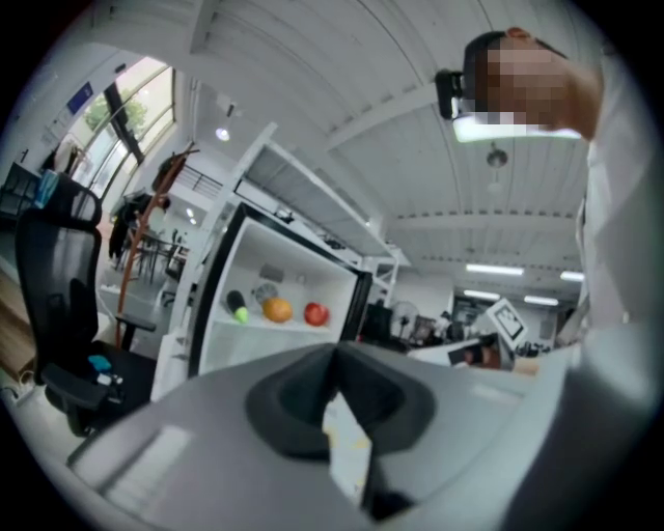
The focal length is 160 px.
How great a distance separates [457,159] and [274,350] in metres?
2.302

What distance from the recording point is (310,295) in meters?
0.607

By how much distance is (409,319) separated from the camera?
2.830 m

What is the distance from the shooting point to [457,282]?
4.623 m

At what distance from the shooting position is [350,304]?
1.635ft

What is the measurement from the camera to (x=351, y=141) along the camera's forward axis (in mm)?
1585

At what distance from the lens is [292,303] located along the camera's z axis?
0.579m

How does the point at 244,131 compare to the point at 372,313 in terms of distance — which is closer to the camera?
the point at 372,313

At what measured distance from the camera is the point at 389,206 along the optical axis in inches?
102.02

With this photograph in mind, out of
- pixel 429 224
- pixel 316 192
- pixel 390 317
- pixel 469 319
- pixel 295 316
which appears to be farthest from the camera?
pixel 469 319

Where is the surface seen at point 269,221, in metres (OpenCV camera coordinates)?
(-0.127, -0.088, 0.292)

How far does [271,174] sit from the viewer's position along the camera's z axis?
1.051 m

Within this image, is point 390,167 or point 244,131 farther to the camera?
point 244,131

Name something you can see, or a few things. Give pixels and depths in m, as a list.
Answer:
- fridge (243, 341): 0.444 m

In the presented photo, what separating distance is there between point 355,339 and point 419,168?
2102 millimetres

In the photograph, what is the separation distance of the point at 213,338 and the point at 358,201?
242.4 centimetres

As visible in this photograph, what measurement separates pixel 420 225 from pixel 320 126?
2.174m

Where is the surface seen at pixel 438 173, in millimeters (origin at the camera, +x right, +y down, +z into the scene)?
(1307, -1144, 1569)
